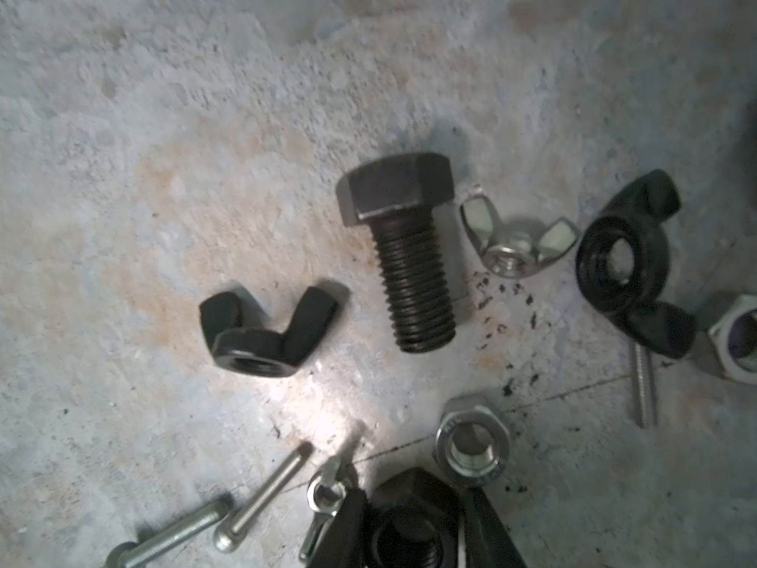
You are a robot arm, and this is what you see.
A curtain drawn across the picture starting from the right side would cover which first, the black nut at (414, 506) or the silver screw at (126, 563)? the black nut
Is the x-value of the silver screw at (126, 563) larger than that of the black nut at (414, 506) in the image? no
